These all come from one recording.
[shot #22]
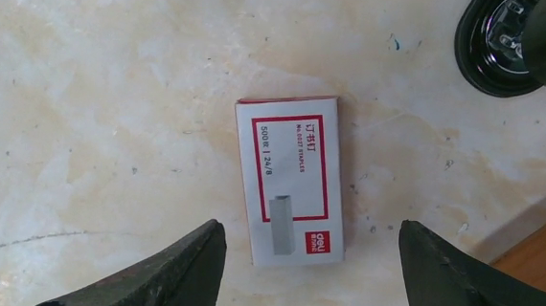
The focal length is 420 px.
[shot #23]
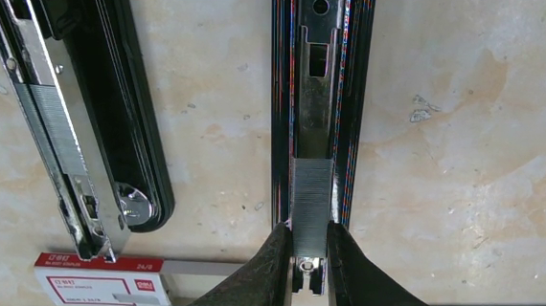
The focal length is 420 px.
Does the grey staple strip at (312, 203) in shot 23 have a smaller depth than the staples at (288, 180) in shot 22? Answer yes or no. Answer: yes
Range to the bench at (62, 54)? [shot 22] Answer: 16.2cm
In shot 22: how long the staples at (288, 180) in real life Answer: 6.9cm
